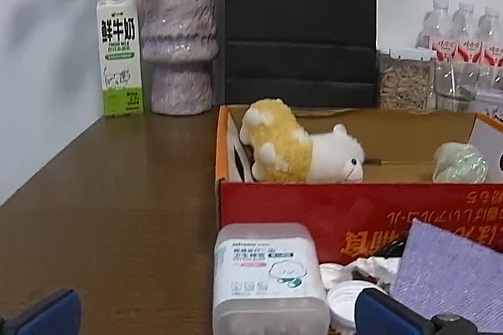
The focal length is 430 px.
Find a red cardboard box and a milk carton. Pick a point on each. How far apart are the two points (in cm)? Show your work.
Red cardboard box: pixel (395, 204), depth ~ 28.1 cm
Milk carton: pixel (121, 54), depth ~ 72.0 cm
Offset in the image plane ~ 38.1 cm
Depth offset = 72.0 - 28.1 = 43.9 cm
Distance = sqrt(offset in the image plane**2 + depth offset**2) = sqrt(38.1**2 + 43.9**2) = 58.1 cm
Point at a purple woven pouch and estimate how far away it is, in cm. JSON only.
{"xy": [462, 285], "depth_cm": 21.9}
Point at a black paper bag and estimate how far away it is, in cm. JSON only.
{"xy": [300, 19], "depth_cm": 66.4}
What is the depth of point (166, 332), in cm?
25.7
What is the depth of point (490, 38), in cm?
70.2
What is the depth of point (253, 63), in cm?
69.6
